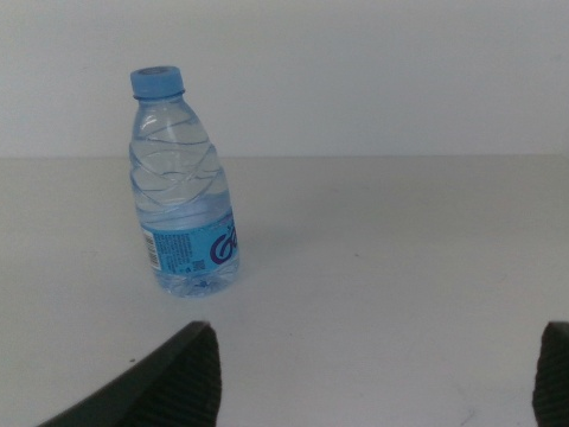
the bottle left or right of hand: left
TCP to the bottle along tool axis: 9.7 inches
